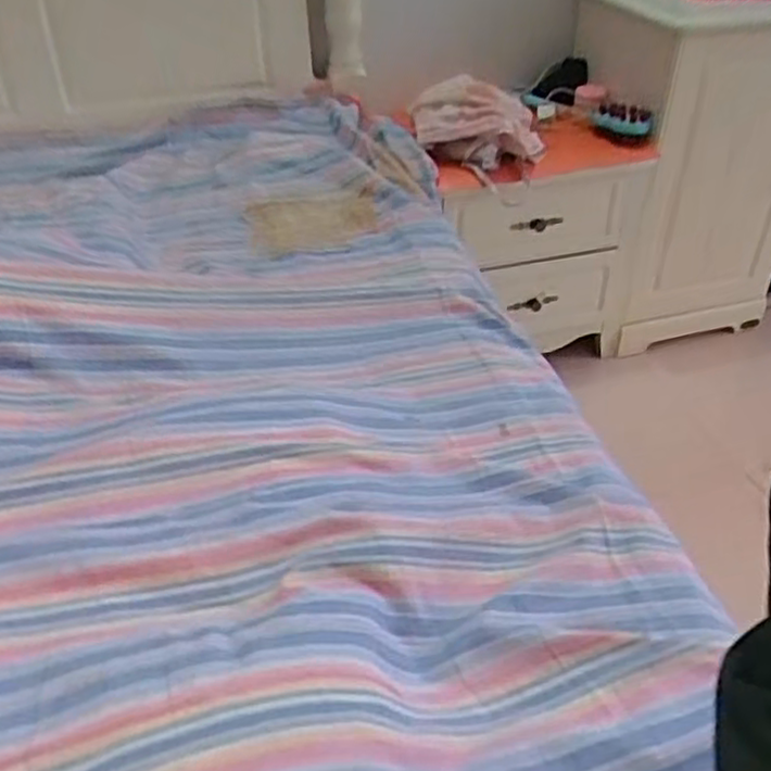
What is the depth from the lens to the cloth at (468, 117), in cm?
156.8
